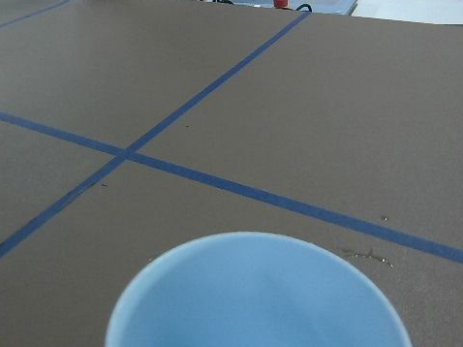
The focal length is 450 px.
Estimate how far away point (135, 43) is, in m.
0.566
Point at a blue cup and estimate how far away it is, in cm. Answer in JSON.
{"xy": [237, 305], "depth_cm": 16.0}
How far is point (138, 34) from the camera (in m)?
0.594
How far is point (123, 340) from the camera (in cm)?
13.6
